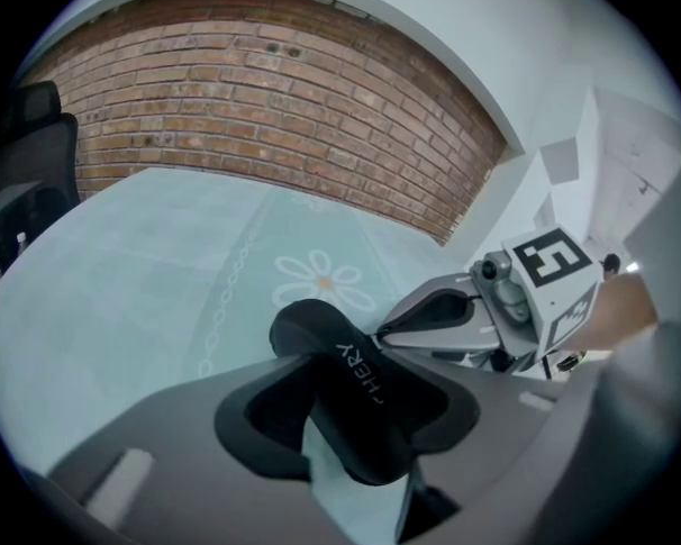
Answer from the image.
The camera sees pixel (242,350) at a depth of 0.13 meters.
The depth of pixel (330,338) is 0.12 meters.
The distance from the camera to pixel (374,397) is 0.09 meters.
